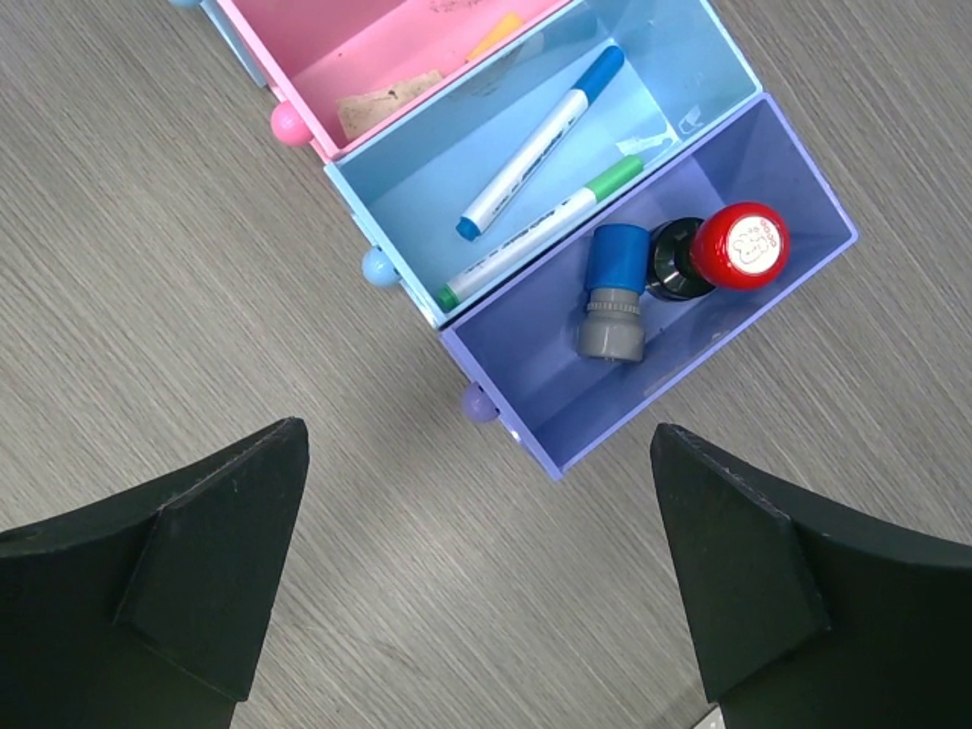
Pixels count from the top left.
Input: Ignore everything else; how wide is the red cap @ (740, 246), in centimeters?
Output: ~3.7 cm
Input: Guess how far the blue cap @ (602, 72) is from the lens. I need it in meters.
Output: ~0.295 m
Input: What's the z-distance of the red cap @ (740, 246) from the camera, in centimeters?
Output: ~23.6 cm
